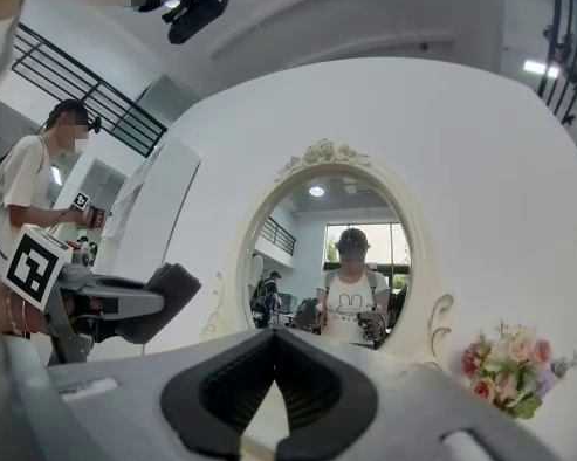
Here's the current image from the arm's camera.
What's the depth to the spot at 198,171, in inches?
About 40.9 inches.
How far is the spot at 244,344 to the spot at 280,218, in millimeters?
About 525 millimeters.
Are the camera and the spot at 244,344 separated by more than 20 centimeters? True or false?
False.
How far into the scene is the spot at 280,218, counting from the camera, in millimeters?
About 596 millimeters.
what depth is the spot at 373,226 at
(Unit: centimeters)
About 43.8 centimeters.
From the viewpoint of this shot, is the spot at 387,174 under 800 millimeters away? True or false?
True.
